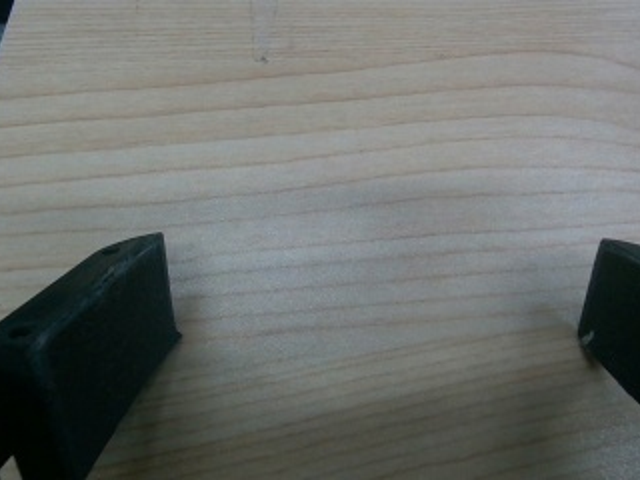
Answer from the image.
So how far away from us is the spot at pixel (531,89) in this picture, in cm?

The depth is 12.6 cm.

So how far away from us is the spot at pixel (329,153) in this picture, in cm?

The depth is 11.8 cm.

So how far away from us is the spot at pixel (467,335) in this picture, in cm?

The depth is 9.7 cm.

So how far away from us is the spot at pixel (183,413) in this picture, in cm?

The depth is 9.2 cm.

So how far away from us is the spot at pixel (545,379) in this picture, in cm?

The depth is 9.2 cm.

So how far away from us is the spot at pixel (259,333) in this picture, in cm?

The depth is 9.8 cm.

